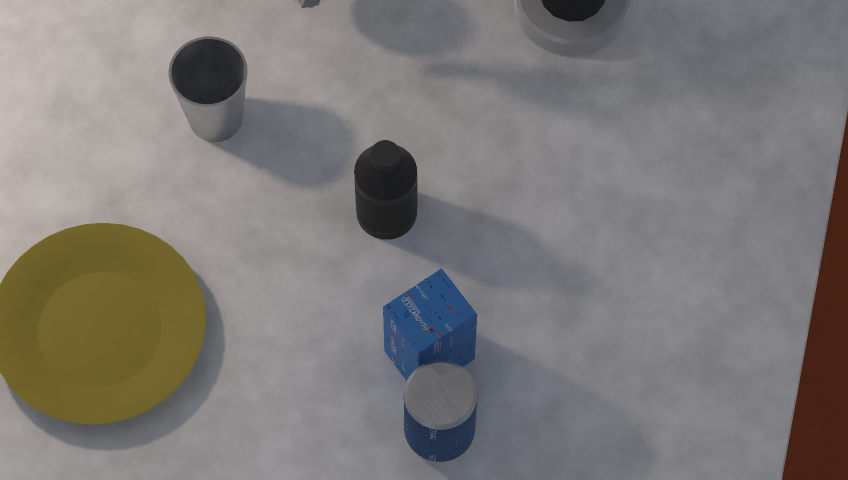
Estimate the camera's range to the can at <440, 410>. Roughly is fine. Reply in plain English.
As far as I can tell, the can at <440, 410> is 2.5 m from the camera.

Estimate the camera's range to the plate at <99, 323>. Roughly is fine. Reply in plain English.
As far as I can tell, the plate at <99, 323> is 2.7 m from the camera.

Estimate the camera's range to the bottle at <386, 190>. Roughly is fine. Reply in plain English.
As far as I can tell, the bottle at <386, 190> is 2.6 m from the camera.

Estimate the camera's range to pixel <418, 332>. Roughly is fine. Reply in plain English.
As far as I can tell, pixel <418, 332> is 2.5 m from the camera.

Estimate the camera's range to the box at <429, 325>. Roughly is fine. Reply in plain English.
As far as I can tell, the box at <429, 325> is 2.5 m from the camera.

Estimate the camera's range to pixel <576, 260>. Roughly is fine. Reply in plain English.
As far as I can tell, pixel <576, 260> is 2.7 m from the camera.

So how far away from us is pixel <371, 160> in this picture? Roughly is fine. Reply in plain English.
From the lens, pixel <371, 160> is about 2.6 m away.

